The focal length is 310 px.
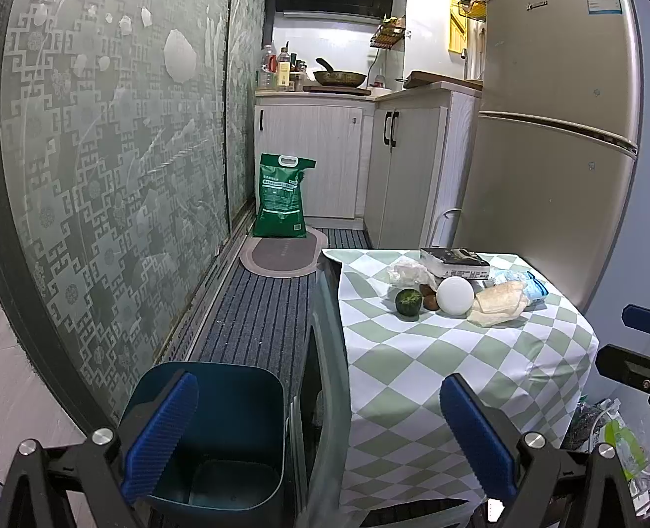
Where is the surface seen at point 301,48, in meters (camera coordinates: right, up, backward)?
(-0.141, 1.391, -1.589)

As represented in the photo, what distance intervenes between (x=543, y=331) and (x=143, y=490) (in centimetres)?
33.7

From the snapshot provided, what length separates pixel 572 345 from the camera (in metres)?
0.237

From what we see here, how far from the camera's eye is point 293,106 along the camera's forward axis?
1357 mm

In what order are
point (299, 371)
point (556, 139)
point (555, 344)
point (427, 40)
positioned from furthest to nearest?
point (427, 40), point (299, 371), point (556, 139), point (555, 344)

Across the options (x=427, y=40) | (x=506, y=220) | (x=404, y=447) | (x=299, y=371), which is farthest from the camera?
(x=427, y=40)

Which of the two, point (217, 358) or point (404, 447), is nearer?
point (404, 447)

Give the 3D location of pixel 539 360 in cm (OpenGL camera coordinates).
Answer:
(20.8, -8.8, -22.7)

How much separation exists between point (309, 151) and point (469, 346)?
4.616 ft

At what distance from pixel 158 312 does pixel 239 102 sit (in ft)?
3.590

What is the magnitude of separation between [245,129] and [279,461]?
146.0 cm

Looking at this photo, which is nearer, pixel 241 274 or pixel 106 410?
pixel 106 410

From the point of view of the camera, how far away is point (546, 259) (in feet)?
1.172

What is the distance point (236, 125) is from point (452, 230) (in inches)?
41.83

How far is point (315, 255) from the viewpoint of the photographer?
138.1 centimetres

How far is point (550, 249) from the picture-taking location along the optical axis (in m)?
0.347

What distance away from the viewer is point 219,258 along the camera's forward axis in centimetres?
105.1

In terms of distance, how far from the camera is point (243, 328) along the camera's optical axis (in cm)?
91.1

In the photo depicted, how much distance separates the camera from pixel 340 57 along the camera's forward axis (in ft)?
5.314

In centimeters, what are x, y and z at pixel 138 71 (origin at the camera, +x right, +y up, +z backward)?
(-34.0, 36.9, -40.3)

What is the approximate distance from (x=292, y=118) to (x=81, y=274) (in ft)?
4.238

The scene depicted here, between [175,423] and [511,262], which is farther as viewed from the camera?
[511,262]

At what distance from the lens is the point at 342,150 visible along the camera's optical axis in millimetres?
1464
